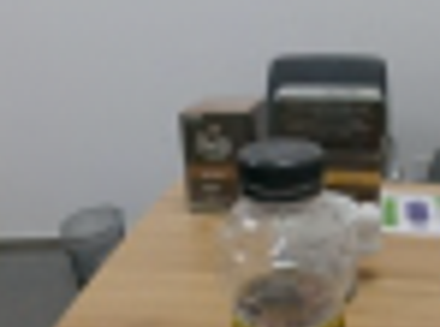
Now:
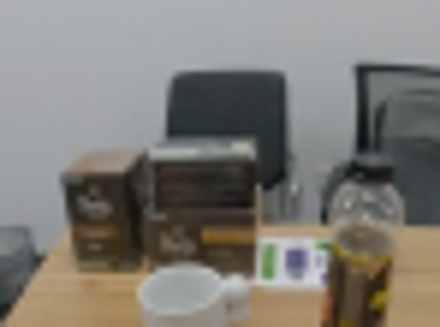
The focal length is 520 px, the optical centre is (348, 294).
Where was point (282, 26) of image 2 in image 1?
[379, 15]
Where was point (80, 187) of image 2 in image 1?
[199, 125]
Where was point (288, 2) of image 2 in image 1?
out of view
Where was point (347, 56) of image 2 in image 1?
out of view
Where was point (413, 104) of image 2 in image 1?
out of view
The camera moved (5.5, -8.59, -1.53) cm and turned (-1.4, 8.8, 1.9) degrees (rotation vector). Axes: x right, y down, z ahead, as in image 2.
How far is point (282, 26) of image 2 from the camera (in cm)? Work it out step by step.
Match in image 1: (379, 15)
Lens distortion: too large to triangulate
Estimated depth ≈ 158.6 cm
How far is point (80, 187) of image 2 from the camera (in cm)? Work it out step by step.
Match in image 1: (199, 125)
Lens distortion: too large to triangulate
Estimated depth ≈ 60.6 cm
